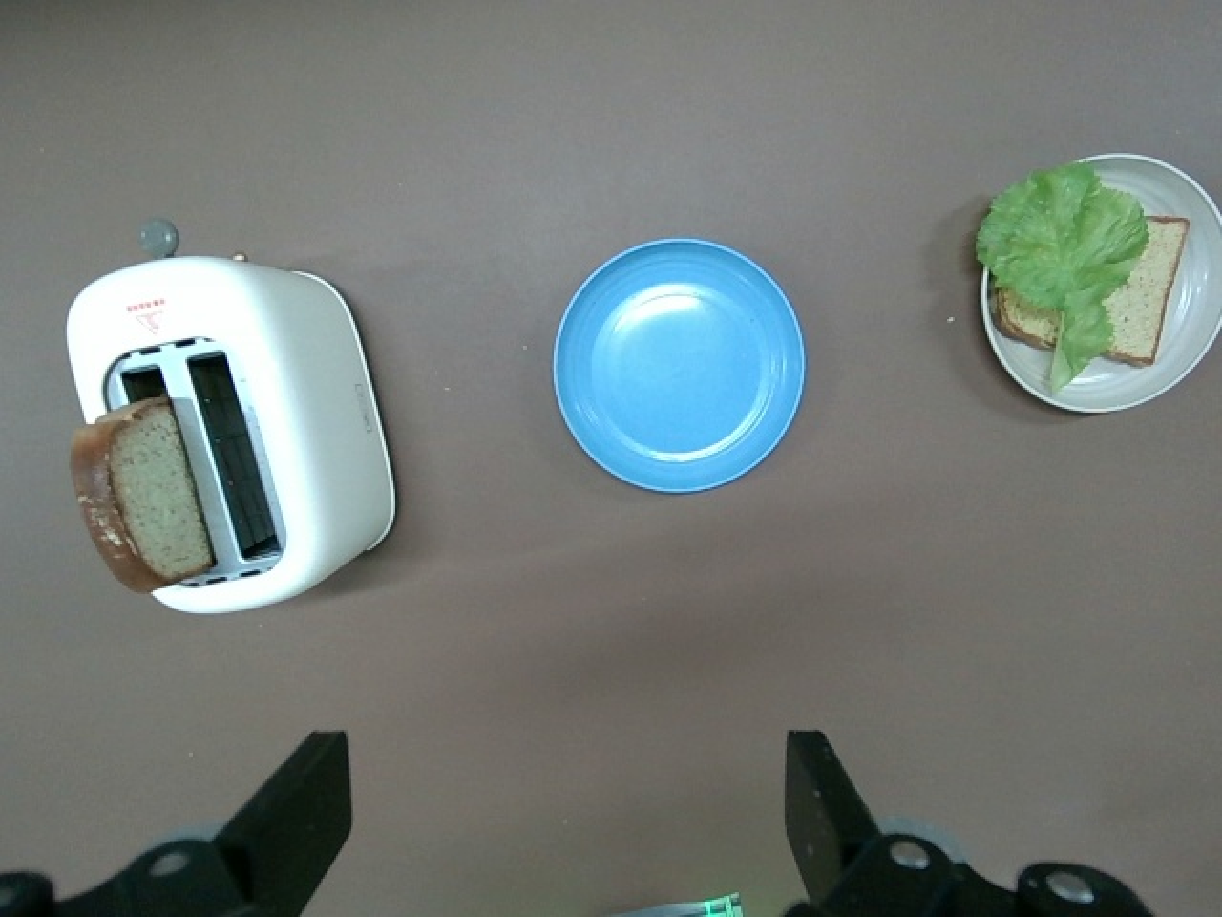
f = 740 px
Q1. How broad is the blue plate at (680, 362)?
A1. That'd be about 19.8cm.

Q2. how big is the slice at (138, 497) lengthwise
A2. I'd guess 10.0cm.

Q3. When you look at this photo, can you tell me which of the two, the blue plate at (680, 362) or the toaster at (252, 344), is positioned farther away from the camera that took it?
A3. The blue plate is the farther one.

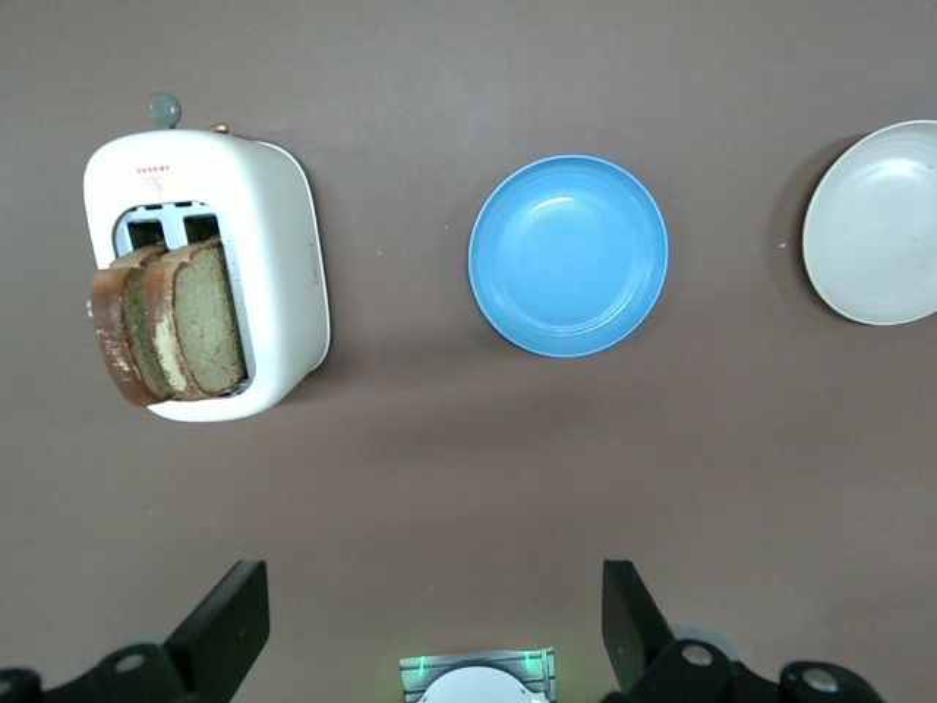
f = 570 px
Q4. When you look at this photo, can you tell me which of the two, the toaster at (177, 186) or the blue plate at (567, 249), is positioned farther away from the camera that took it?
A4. The blue plate is the farther one.

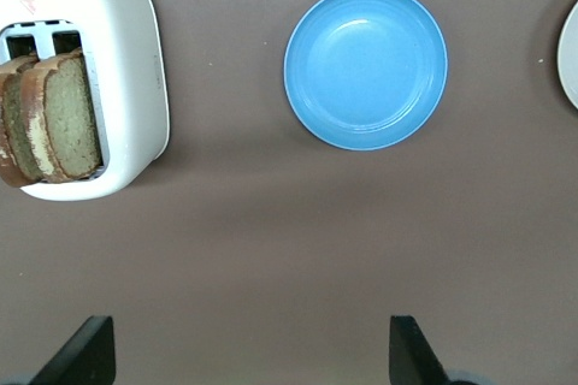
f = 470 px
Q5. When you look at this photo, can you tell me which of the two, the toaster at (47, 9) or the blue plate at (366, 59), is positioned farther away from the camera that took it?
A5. The blue plate is the farther one.

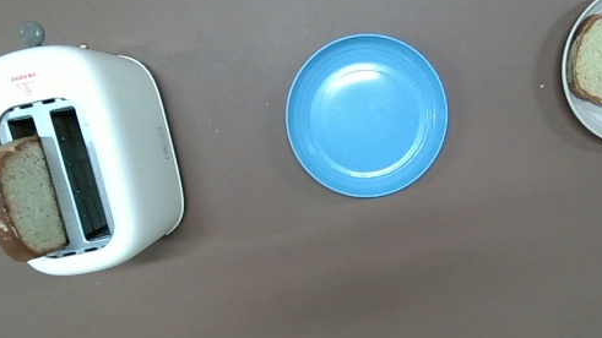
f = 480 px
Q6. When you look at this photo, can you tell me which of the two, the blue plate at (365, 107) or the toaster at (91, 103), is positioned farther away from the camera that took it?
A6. The blue plate is the farther one.

